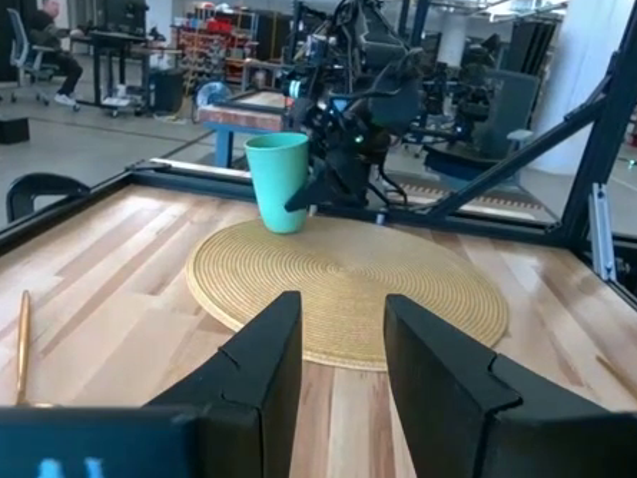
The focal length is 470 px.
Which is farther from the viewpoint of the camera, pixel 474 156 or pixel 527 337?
pixel 474 156

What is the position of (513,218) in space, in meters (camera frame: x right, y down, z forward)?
(0.368, -0.040, 0.884)

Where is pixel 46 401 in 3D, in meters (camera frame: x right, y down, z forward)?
(-0.203, 0.121, 0.340)

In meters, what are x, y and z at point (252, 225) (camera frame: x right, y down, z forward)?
(-0.102, -0.021, 0.715)

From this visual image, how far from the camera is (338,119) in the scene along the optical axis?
60.1cm

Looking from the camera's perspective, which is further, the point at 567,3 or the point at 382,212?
the point at 567,3

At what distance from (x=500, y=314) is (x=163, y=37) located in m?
5.428

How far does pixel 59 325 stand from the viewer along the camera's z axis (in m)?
0.424

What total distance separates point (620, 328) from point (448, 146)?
2187 mm

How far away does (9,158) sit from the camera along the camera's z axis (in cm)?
415.8

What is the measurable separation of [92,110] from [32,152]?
133.2 centimetres

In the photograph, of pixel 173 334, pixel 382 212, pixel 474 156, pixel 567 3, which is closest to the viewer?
pixel 173 334

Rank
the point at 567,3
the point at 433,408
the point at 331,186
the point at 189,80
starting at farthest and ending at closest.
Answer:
the point at 189,80, the point at 567,3, the point at 331,186, the point at 433,408

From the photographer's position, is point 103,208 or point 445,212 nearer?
point 103,208

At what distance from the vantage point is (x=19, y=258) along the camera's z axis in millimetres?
533

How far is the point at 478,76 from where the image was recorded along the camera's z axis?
2.729 m

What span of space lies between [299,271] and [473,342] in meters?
0.512

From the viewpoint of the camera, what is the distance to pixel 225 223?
2.354 ft

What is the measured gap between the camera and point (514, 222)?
0.863 meters

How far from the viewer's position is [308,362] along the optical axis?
1.385ft

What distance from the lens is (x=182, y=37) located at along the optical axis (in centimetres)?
496.0

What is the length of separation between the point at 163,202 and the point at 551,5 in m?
4.878

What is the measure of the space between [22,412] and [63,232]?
66.1 centimetres
